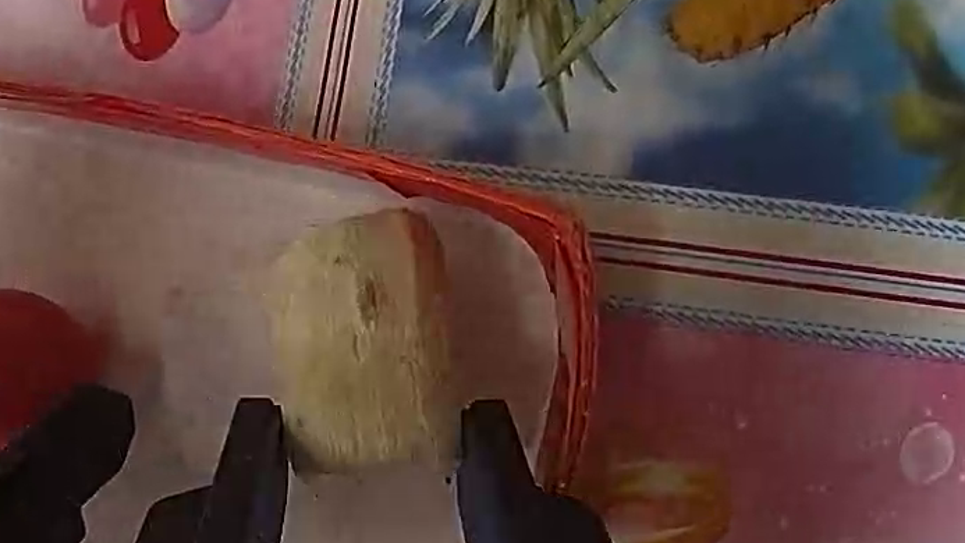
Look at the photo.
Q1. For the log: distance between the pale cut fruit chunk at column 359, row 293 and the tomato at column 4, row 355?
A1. The pale cut fruit chunk at column 359, row 293 and the tomato at column 4, row 355 sit about 72 mm from each other.

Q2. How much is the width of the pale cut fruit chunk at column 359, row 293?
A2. Edge to edge, the pale cut fruit chunk at column 359, row 293 spans 24 mm.

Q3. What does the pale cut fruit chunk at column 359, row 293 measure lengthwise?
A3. The actual length of the pale cut fruit chunk at column 359, row 293 is close to 34 mm.

